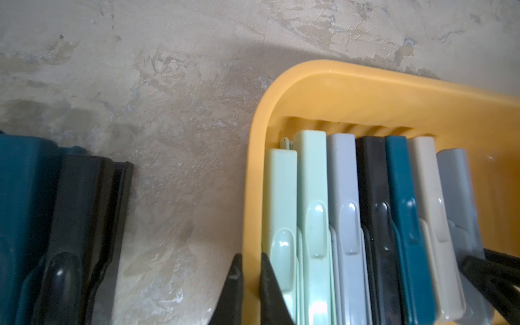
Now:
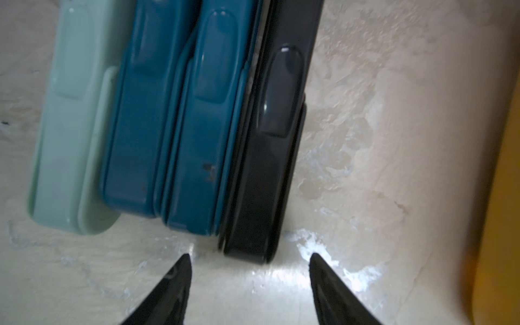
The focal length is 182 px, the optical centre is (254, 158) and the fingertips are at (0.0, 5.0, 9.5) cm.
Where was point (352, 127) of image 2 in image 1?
[178, 259]
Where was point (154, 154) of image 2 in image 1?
out of view
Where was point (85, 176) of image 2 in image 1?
out of view
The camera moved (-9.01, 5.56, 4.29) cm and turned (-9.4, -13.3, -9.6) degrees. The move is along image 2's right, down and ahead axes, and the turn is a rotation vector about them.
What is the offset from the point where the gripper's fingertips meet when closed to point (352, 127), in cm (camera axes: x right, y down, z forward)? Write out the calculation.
In image 1: (178, 259)
Lens distortion: small
Corrected for the turn = (178, 259) rotated by (9.4, 13.3, 9.6) degrees = (216, 209)
Parallax in x = 216 - 352 = -136 px
Pixels from centre = 216 - 254 = -38 px
Depth = (focal length * move right - pixels from centre * move ahead) / parallax = (182 * (-9.01) - (-38) * 4.29) / (-136) = (-1639.82 - (-163.02)) / (-136) = -1476.8 / (-136) = 10.9 cm
Right of the camera ~ 5.9 cm
Down from the camera ~ -1.7 cm
Offset = (right, down, depth) - fingertips = (5.9, -1.7, 10.9) - (0.0, 5.0, 9.5) = (5.9, -6.7, 1.4) cm
Between the fingers? no
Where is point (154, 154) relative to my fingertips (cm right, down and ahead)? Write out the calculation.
In image 1: out of view, so can't triangulate
Depth by eye ~ 7.7 cm
Right of the camera = (x - centre x) * depth / focal length = (154 - 254) * 7.7 / 182 = -4.2 cm
Down from the camera = (y - centre y) * depth / focal length = (154 - 158) * 7.7 / 182 = -0.2 cm
Offset = (right, down, depth) - fingertips = (-4.2, -0.2, 7.7) - (0.0, 5.0, 9.5) = (-4.2, -5.2, -1.8) cm
Between the fingers? no
